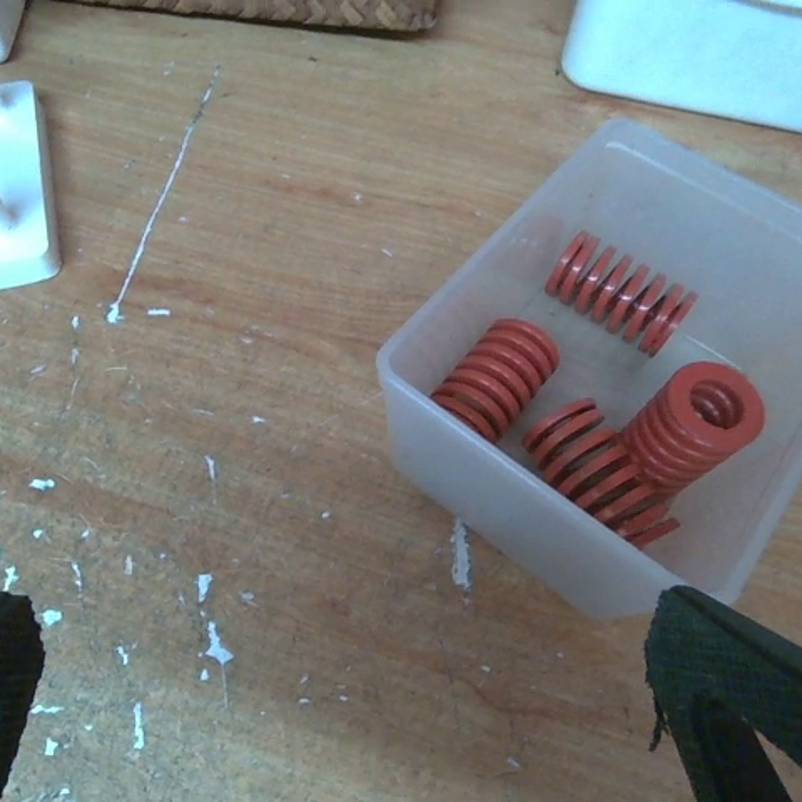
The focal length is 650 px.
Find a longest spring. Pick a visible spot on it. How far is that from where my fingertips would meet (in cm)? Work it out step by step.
Where the fingertips would meet: pixel (343, 621), depth ~ 9.6 cm
Longest spring: pixel (582, 458), depth ~ 22.1 cm
Forward = object depth - fingertip depth = 22.1 - 9.6 = 12.5 cm
Right of the fingertips ~ 8.3 cm
Down from the fingertips ~ -1.2 cm
Total distance = sqrt(forward**2 + right**2 + down**2) = sqrt(12.5**2 + 8.3**2 + (-1.2)**2) = 15.1 cm
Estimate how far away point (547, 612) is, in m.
0.22
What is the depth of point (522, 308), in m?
0.27
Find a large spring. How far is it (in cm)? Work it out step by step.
Pixel: (627, 301)
Edge pixels: (561, 259), (676, 326)
Size in pixels = sqrt((676 - 561)**2 + (326 - 259)**2) = 133 px
Physical size ~ 5.1 cm
Depth = focal length * physical size / size in pixels = 650 * 5.1 / 133 = 24.9 cm
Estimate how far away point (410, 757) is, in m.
0.20
